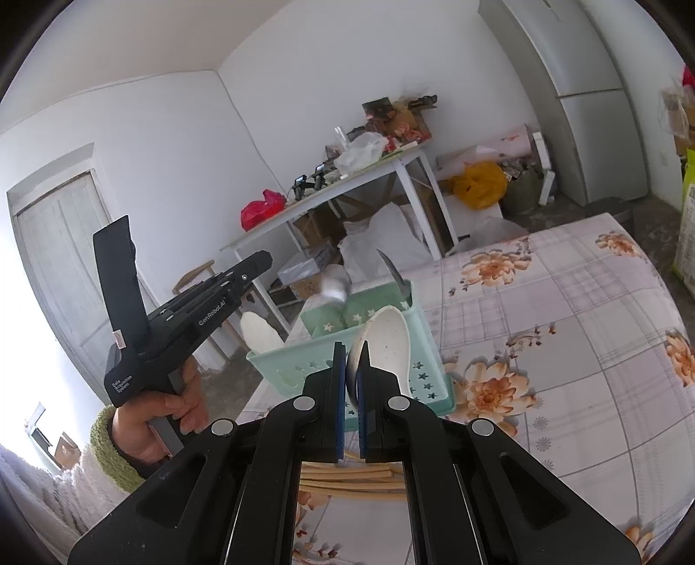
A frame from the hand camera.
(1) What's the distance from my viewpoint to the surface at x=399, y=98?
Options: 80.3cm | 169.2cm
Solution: 169.2cm
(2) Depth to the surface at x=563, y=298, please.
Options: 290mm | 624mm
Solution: 290mm
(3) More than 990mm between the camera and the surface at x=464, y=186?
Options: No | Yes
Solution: Yes
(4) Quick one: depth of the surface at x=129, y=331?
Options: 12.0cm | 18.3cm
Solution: 12.0cm
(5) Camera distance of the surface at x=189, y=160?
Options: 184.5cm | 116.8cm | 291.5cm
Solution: 184.5cm
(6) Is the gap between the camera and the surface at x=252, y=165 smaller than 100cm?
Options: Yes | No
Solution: No
